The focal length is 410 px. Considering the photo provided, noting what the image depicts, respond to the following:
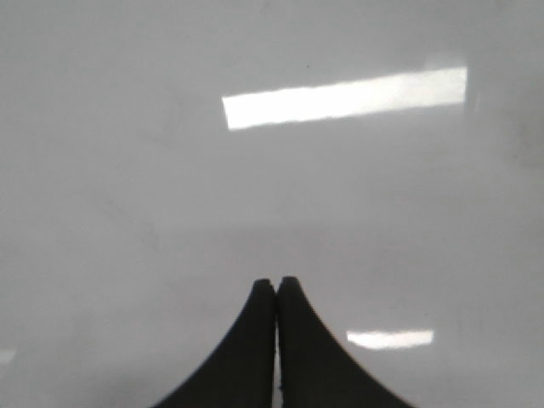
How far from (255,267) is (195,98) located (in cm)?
9.2

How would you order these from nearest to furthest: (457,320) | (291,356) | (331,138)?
(291,356)
(457,320)
(331,138)

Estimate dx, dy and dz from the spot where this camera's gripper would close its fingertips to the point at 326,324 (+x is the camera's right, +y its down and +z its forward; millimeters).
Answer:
(22, 25, 65)

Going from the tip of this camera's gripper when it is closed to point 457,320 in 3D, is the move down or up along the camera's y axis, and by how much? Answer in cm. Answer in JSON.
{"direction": "down", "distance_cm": 2.1}

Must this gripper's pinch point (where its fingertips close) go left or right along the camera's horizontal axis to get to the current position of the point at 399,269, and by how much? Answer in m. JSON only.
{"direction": "right", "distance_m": 0.054}

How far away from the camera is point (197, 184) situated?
202mm

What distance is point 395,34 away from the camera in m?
0.213

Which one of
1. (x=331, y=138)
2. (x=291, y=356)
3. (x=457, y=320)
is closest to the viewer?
(x=291, y=356)

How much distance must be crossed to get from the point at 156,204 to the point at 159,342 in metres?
0.063

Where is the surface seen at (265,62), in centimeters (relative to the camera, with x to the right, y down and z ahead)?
(-0.5, -6.9, 21.6)

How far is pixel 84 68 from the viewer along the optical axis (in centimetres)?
22.4

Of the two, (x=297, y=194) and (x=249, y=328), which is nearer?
(x=249, y=328)

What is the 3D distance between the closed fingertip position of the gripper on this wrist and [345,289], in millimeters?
75

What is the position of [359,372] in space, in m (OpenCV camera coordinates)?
(0.014, 0.030, 0.070)

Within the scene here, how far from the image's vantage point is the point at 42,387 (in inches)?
7.34

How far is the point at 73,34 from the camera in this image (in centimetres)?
23.0

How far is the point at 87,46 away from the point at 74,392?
0.173 metres

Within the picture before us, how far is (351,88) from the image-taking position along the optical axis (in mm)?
208

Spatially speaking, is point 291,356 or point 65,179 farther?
point 65,179

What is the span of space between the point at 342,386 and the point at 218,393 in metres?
0.019

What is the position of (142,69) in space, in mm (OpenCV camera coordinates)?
(-70, -66, 221)

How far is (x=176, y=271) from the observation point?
19.3 cm

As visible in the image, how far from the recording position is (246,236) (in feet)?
0.637

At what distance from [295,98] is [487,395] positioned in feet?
0.511

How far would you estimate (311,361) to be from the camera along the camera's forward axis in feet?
0.241

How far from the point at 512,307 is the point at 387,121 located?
9.8cm
